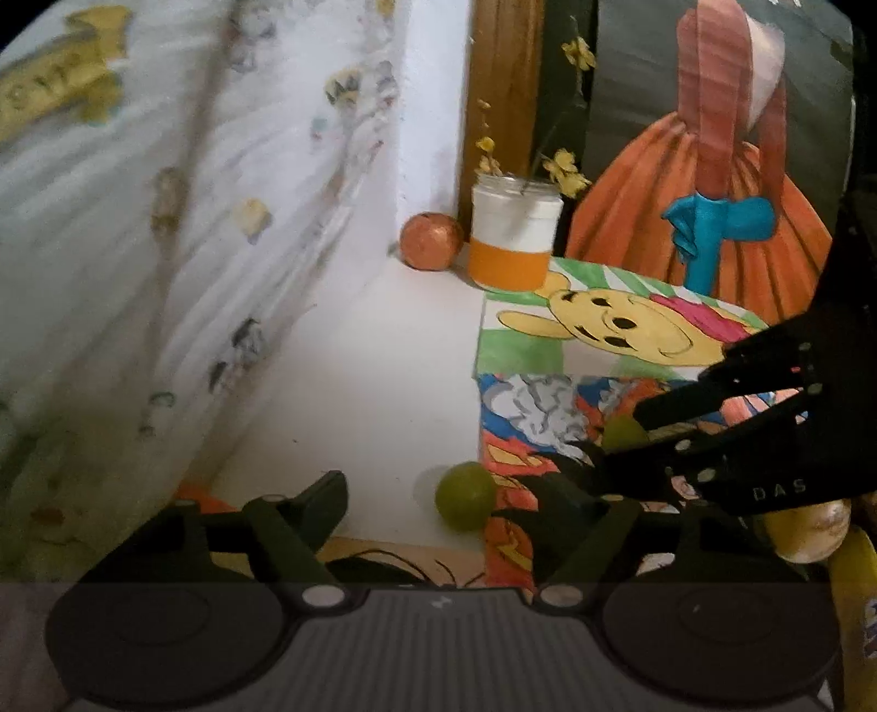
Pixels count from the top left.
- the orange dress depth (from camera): 52.3 cm
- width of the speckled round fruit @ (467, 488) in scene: 2.5 cm
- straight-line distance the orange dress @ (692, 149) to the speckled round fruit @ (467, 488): 71.2 cm
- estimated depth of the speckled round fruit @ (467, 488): 16.0 cm
